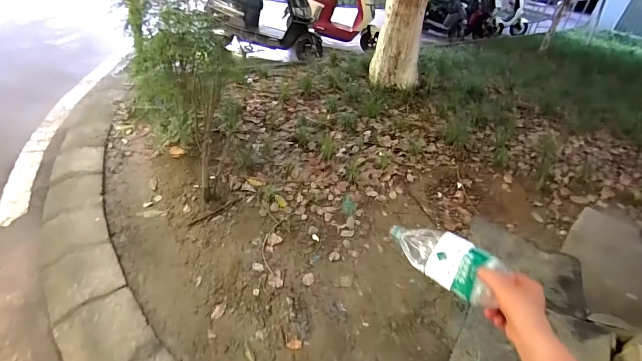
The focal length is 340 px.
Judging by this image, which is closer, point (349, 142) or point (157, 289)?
point (157, 289)

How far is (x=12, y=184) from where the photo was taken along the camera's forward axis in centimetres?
199.3

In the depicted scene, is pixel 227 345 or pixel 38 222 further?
pixel 38 222

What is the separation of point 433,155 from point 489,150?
43.7 centimetres

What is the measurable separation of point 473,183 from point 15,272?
2.500m

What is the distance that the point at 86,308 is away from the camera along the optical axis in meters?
1.385

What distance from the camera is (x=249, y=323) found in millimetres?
1433

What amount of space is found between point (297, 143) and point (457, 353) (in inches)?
64.68

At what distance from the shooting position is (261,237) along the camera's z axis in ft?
5.831

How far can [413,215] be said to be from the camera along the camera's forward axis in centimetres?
203.2

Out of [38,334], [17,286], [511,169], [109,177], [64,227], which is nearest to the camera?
[38,334]

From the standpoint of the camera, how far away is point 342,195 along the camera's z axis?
211.2cm

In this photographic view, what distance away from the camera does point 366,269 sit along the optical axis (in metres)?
1.695

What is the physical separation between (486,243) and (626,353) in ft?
2.229

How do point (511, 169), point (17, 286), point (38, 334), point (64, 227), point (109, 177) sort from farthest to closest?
point (511, 169)
point (109, 177)
point (64, 227)
point (17, 286)
point (38, 334)

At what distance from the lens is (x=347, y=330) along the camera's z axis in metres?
1.442

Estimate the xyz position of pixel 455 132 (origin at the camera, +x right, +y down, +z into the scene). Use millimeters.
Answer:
(982, -350, 2519)

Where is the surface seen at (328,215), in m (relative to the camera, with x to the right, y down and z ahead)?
(0.044, 0.198, 1.982)

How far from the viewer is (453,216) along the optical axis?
203.9 cm

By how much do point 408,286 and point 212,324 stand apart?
0.882 meters

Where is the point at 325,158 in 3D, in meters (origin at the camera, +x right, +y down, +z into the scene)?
(0.032, -0.151, 2.348)

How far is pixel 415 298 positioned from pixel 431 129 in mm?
1558
